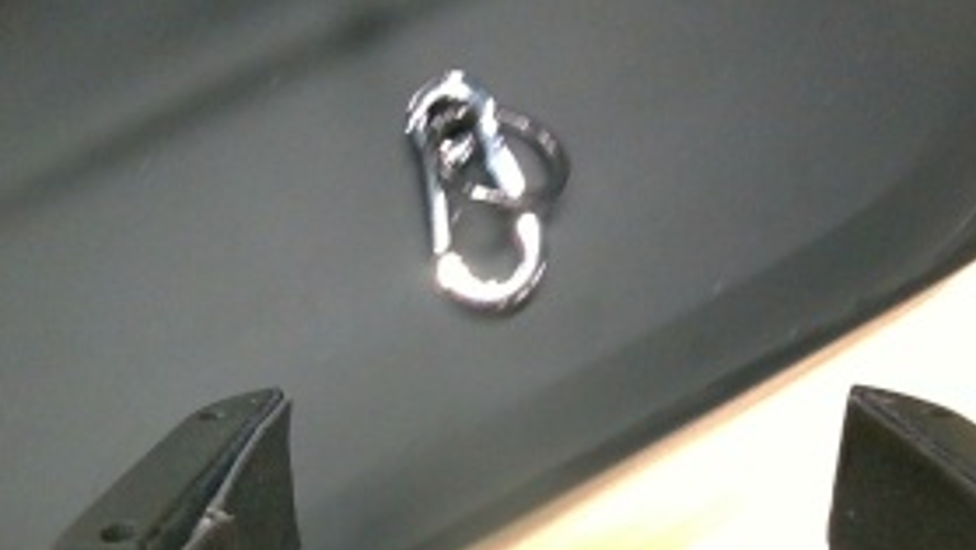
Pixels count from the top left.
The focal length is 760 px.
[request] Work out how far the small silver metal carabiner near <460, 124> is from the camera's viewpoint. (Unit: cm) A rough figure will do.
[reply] Approximately 17 cm
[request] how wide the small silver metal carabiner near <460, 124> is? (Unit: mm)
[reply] Approximately 32 mm
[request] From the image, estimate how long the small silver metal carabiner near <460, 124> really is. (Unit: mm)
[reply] Approximately 50 mm
